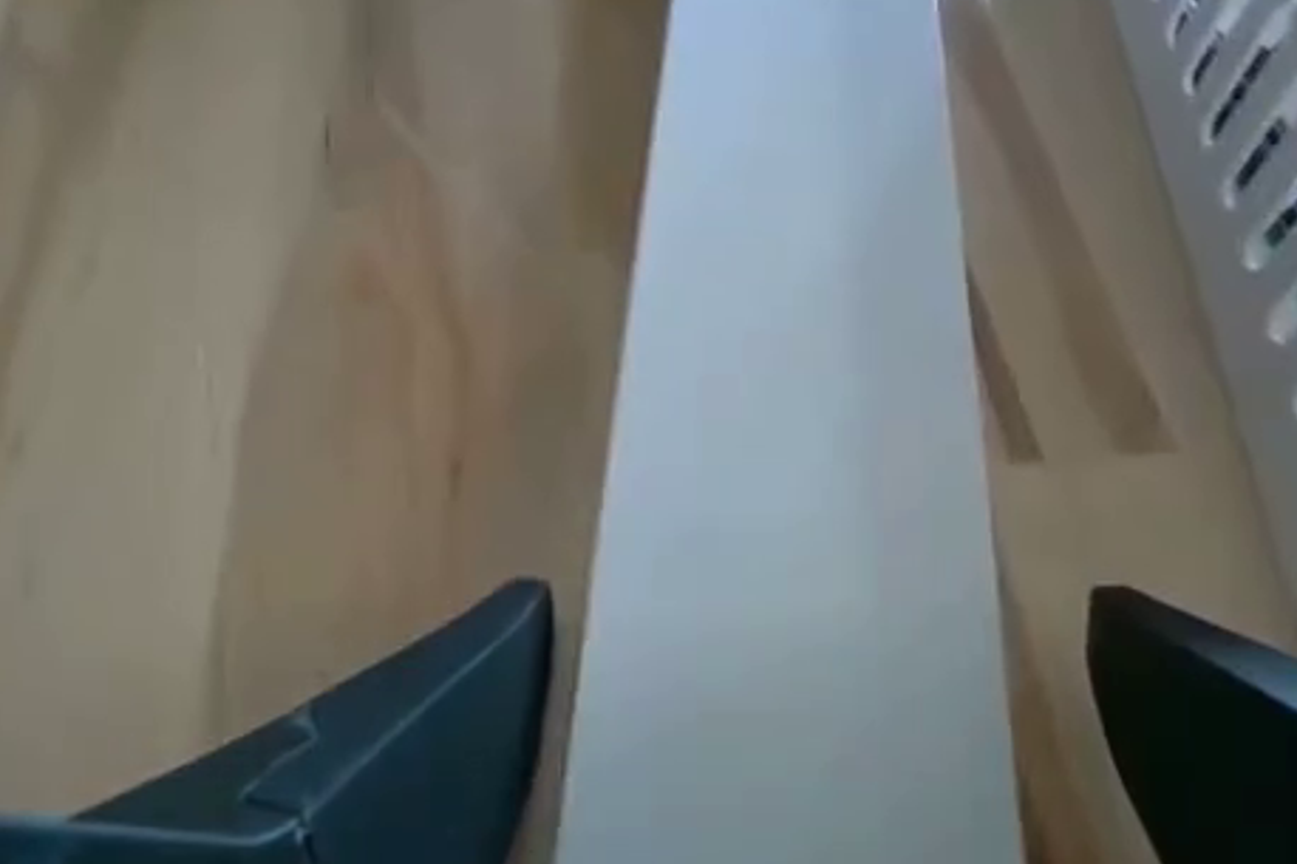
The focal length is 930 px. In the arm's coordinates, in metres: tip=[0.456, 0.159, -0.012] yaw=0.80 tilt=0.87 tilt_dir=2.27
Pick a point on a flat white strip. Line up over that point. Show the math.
Flat white strip: at (800, 392)
Spot straight below the gripper: (832, 637)
Error right in the image ≈ -0.003 m
Error up in the image ≈ 0.035 m
Image right, in the arm's axes = (cos(yaw), sin(yaw)) = (cos(0.80), sin(0.80)) = (0.697, 0.717)
Image up, in the arm's axes = (-sin(yaw), cos(yaw)) = (-0.717, 0.697)
Move = error right × image right + error up × image up = -0.003 × (0.697, 0.717) + 0.035 × (-0.717, 0.697) = (-0.027, 0.022) m
Goal = tip + move = (0.456, 0.159) + (-0.027, 0.022) = (0.429, 0.181) m
Length of the move = √((-0.027)² + 0.022²) = 0.035 m
Lined up before the move (within 0.02 m)? 0.035 ≥ 0.02, so no
